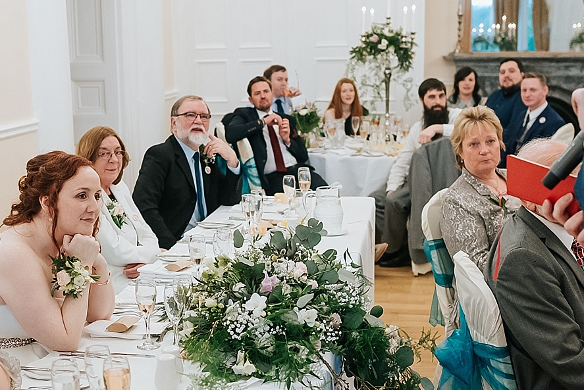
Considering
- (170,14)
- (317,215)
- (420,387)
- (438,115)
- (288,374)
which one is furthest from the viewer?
(170,14)

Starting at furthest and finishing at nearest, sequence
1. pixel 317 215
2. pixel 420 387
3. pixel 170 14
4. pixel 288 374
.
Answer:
pixel 170 14 → pixel 317 215 → pixel 420 387 → pixel 288 374

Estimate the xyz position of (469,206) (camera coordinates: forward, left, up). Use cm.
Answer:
(324, -66, -5)

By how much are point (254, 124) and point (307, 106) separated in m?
1.19

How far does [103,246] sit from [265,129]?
2763 millimetres

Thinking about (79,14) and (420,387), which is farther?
(79,14)

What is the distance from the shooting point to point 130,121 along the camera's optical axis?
7394 mm

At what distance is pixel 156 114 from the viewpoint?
777 cm

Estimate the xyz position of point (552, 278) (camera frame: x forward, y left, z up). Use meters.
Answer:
(2.49, -0.74, -0.24)

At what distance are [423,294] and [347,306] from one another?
12.0 ft

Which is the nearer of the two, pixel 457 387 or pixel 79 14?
pixel 457 387

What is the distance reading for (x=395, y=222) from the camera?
645 cm

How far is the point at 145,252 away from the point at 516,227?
1.84 meters

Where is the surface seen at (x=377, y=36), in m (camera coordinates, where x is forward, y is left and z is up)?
(8.26, -0.80, 1.51)

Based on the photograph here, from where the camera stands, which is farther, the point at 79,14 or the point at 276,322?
the point at 79,14

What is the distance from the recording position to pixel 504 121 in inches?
302

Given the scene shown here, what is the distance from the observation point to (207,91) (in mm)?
9121

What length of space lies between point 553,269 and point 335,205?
1.86 m

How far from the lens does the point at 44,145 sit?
551cm

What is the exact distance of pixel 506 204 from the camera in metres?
3.50

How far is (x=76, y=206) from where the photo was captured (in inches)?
107

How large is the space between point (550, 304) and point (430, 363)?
6.74 ft

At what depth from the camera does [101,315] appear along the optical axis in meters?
2.78
